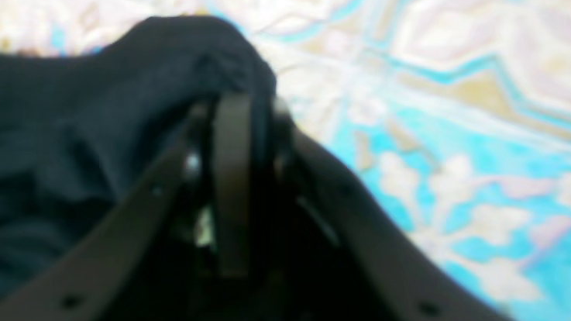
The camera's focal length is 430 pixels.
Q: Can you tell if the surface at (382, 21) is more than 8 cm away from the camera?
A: Yep
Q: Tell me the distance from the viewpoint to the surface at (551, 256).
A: The camera is 14.0 cm from the surface at (551, 256).
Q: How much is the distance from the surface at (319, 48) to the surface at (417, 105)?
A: Estimated: 4.3 cm.
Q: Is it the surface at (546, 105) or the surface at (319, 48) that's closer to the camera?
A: Going with the surface at (546, 105).
